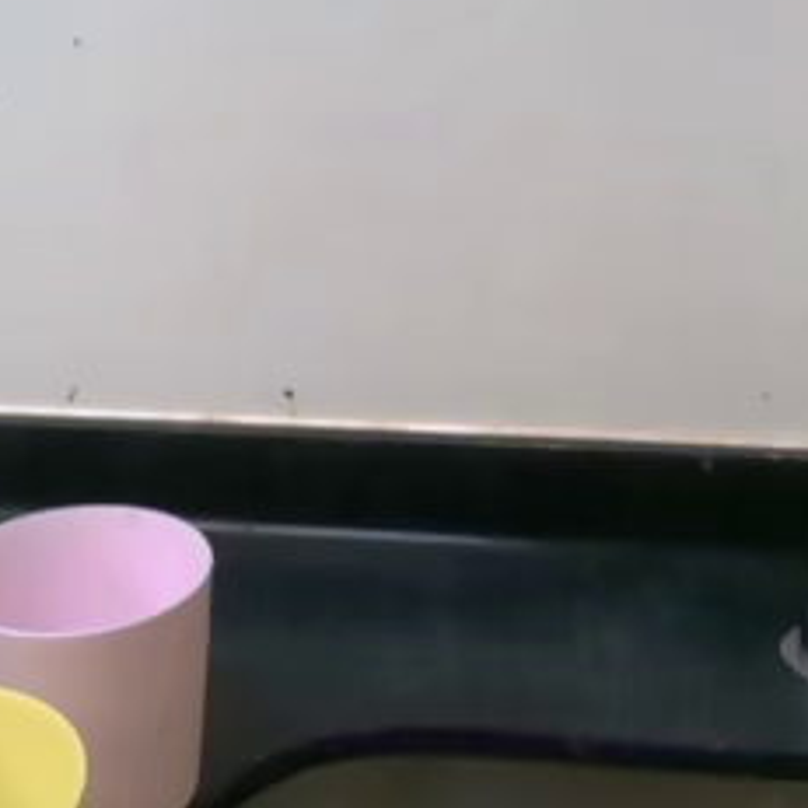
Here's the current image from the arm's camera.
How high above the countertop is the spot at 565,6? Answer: 213 millimeters
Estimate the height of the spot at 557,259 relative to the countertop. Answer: 120 millimeters
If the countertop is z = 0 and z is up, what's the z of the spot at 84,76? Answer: 190 millimeters
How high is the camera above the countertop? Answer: 244 millimeters
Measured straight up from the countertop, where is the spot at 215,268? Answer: 113 millimeters
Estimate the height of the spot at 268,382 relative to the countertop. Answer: 64 millimeters
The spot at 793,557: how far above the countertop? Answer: 0 millimeters
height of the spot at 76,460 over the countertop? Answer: 29 millimeters
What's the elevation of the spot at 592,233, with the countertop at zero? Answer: 130 millimeters
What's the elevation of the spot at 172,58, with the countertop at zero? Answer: 196 millimeters
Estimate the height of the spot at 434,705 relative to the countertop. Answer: 0 millimeters
